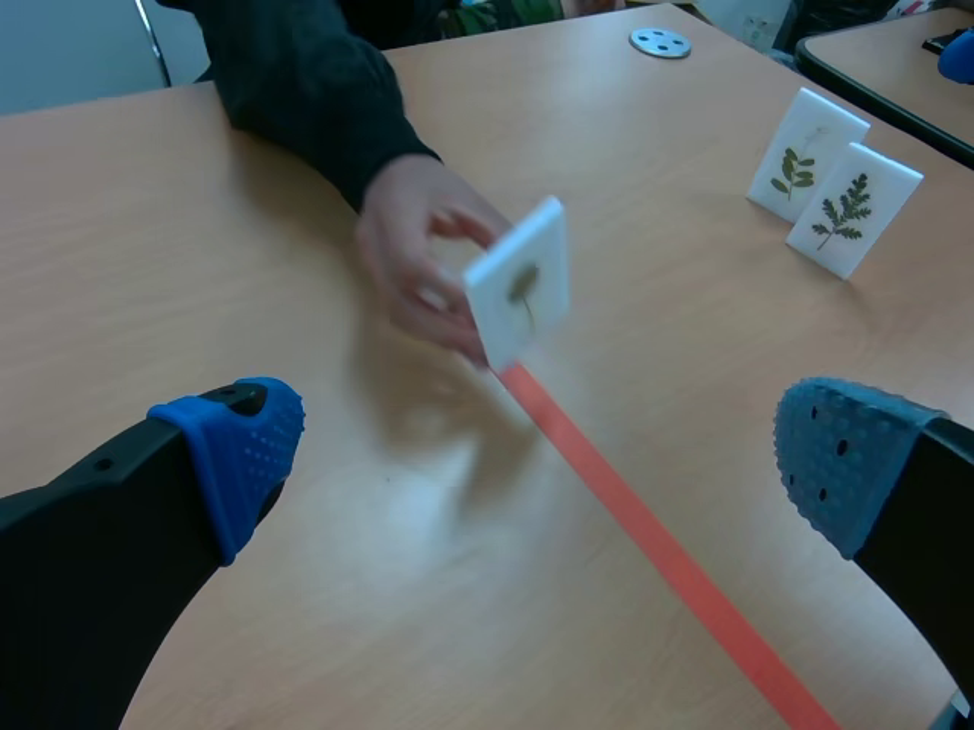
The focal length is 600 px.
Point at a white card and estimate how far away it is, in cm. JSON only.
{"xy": [868, 189], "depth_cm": 42.2}
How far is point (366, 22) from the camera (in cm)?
67.1
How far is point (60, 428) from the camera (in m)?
0.31
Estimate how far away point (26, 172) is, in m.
0.42
